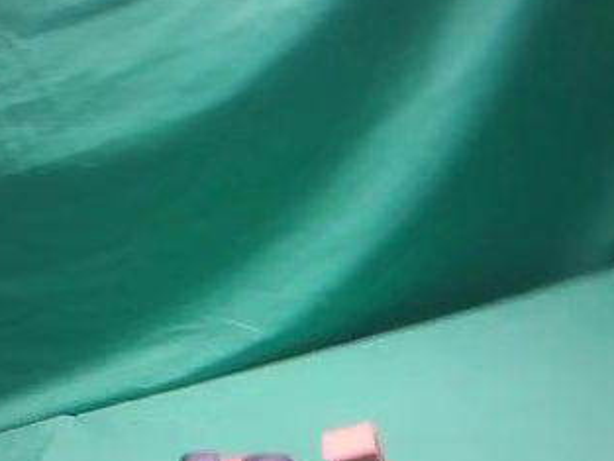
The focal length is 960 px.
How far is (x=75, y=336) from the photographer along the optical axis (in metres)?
0.768

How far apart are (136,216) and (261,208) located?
0.314 ft

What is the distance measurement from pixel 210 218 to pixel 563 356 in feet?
0.883

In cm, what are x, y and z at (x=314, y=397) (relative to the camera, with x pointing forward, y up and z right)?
(67.7, -11.7, 0.5)

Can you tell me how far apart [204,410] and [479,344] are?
0.204 meters

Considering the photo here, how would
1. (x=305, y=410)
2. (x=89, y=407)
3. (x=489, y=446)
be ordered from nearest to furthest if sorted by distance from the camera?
(x=489, y=446) → (x=305, y=410) → (x=89, y=407)

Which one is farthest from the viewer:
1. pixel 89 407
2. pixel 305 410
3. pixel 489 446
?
pixel 89 407

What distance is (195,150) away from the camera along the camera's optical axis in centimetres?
70.1

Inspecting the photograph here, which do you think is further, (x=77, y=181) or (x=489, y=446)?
(x=77, y=181)

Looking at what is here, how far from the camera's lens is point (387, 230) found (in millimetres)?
713

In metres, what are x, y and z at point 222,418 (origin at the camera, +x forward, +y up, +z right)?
(0.686, -0.135, -0.060)

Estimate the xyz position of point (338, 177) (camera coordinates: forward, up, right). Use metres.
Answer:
(0.718, 0.039, 0.023)

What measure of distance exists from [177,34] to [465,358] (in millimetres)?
299

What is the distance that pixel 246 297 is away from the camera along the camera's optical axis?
74.4 cm

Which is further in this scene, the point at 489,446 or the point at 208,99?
the point at 208,99

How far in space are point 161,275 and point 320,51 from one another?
213mm

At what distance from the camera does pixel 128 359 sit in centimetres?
76.7

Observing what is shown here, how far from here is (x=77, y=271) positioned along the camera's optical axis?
74.4cm

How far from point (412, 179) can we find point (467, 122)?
5.5 cm

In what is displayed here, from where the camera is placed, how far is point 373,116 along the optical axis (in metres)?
0.702

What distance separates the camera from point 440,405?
61.9cm

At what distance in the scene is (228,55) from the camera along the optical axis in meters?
0.673

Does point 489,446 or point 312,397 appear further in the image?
point 312,397
